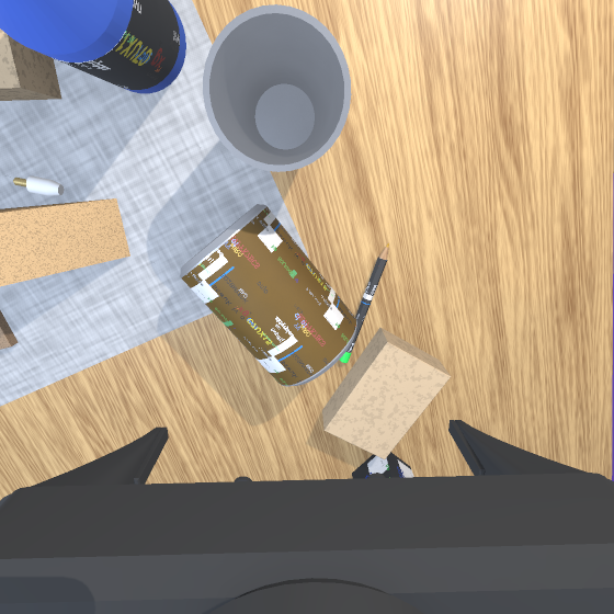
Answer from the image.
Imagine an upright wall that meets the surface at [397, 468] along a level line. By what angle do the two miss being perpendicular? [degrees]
90°.
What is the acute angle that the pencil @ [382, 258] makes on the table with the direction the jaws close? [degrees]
71°.
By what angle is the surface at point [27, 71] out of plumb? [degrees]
0°.
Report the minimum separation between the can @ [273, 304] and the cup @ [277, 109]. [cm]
3 centimetres.
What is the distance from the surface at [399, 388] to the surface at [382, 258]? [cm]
10 centimetres.
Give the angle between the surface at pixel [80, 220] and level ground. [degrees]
49°.
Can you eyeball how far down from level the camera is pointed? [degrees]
70°.
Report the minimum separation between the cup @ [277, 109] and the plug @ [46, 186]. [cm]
14 centimetres.
